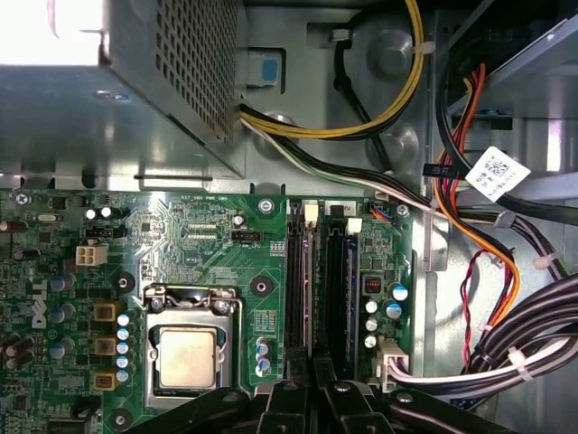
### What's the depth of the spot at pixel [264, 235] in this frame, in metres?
Depth: 0.191 m.

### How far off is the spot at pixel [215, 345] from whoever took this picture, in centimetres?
Approximately 18.6 cm.

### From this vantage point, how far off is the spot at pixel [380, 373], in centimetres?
17.2 cm or so.

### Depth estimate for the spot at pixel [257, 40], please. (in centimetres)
Estimated at 20.2 cm.

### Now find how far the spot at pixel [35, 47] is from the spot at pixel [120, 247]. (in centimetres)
Just about 15.7 cm.

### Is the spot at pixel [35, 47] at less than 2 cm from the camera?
Nope.

